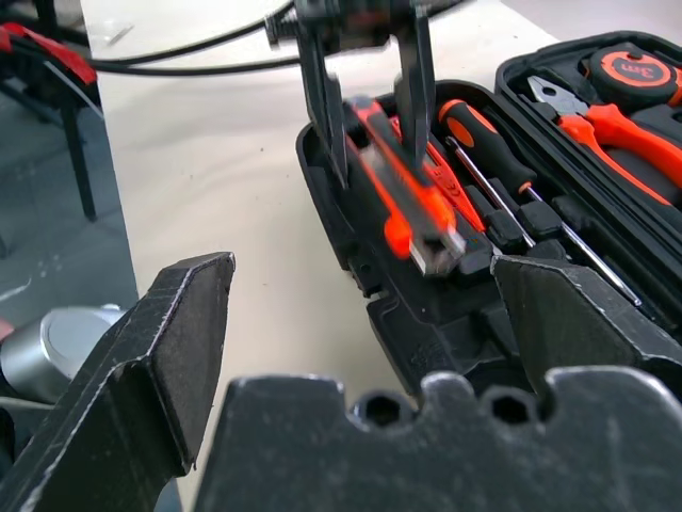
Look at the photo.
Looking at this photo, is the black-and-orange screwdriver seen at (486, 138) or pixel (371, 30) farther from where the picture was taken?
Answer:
black-and-orange screwdriver seen at (486, 138)
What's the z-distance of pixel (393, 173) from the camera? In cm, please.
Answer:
21.6
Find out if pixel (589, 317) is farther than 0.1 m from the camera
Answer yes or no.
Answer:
No
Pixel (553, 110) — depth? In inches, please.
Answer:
10.9
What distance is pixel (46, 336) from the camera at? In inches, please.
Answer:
13.3
